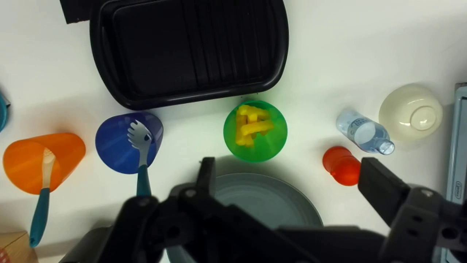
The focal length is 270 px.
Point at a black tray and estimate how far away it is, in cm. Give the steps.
Position in the image: (189, 51)
Opposite edges: (93, 54), (286, 54)
Size in pixels = 286 - 93 = 193 px
Physical size ~ 25.4 cm
Depth = focal length * physical size / size in pixels = 270 * 25.4 / 193 = 35.5 cm
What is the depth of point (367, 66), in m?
0.374
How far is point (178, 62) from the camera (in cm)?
37.9
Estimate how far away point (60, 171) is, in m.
0.354
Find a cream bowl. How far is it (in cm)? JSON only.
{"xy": [410, 111], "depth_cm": 35.8}
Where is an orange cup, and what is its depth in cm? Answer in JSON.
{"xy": [64, 157], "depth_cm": 36.0}
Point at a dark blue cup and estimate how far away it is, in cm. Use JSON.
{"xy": [115, 148], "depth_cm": 37.0}
